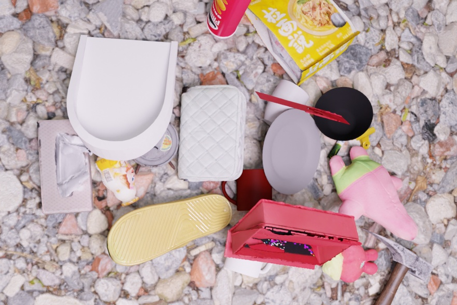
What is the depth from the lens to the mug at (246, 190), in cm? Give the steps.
Edges: (225, 197), (266, 177)
Actual span across the line of sight ≈ 9.5 cm
Span in the image = sqrt((266 - 225)^2 + (197 - 177)^2) = 46 px
Focal length ≈ 480 px
Distance = focal length * actual span / span in the image = 480 * 9.5 / 46 = 99.1 cm
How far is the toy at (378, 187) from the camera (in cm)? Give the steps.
Edges: (329, 161), (416, 235)
Actual span across the line of sight ≈ 24.2 cm
Span in the image = sqrt((416 - 329)^2 + (235 - 161)^2) = 114 px
Distance = focal length * actual span / span in the image = 480 * 24.2 / 114 = 101.9 cm
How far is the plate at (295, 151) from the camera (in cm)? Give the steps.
Edges: (291, 108), (291, 194)
Actual span across the line of sight ≈ 17.8 cm
Span in the image = 194 - 108 = 86 px
Distance = focal length * actual span / span in the image = 480 * 17.8 / 86 = 99.3 cm
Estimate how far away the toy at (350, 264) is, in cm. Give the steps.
Edges: (324, 273), (378, 253)
Actual span across the line of sight ≈ 12.4 cm
Span in the image = sqrt((378 - 324)^2 + (273 - 253)^2) = 58 px
Distance = focal length * actual span / span in the image = 480 * 12.4 / 58 = 102.6 cm
